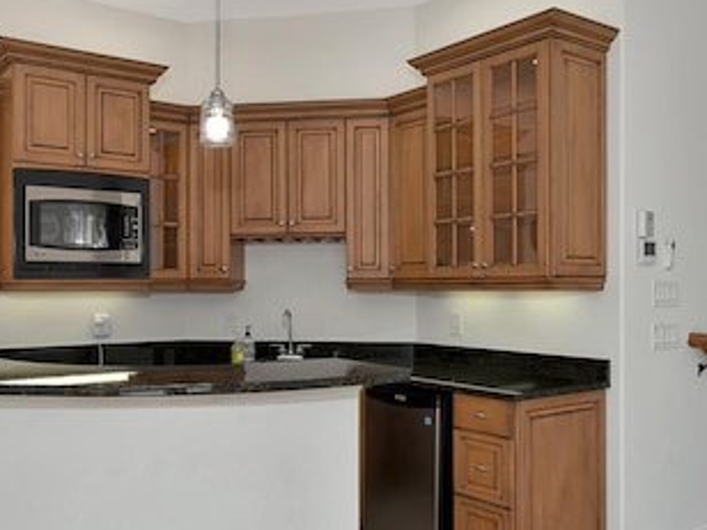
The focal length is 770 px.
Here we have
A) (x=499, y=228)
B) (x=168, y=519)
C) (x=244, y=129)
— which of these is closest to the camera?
(x=168, y=519)

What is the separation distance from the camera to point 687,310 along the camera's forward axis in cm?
385

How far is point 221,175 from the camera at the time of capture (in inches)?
177

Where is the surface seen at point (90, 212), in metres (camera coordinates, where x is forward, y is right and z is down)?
(3.94, -1.36, -0.27)

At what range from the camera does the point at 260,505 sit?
227cm

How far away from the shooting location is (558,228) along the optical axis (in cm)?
342

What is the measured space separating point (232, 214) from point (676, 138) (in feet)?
7.78

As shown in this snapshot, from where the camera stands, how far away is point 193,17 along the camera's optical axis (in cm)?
478

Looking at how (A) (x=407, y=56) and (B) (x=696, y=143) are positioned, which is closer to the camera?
(B) (x=696, y=143)

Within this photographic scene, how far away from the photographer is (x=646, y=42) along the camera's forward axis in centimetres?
368

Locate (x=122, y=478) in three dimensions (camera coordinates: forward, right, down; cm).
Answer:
(216, -66, 61)

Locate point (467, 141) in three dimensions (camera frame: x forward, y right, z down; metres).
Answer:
(3.86, 0.56, -0.61)

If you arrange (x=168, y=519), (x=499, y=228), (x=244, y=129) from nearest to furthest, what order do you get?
(x=168, y=519) < (x=499, y=228) < (x=244, y=129)

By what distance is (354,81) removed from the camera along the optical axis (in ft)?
15.4

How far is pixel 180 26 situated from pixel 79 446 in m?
3.36

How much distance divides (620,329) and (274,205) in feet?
6.59

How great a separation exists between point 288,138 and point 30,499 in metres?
2.76

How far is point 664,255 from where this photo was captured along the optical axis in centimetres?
372

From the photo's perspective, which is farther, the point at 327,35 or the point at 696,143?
the point at 327,35

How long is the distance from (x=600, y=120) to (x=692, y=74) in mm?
671

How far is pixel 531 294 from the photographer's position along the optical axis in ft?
12.9

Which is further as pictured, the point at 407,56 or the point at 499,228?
the point at 407,56

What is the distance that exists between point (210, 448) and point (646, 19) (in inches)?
112
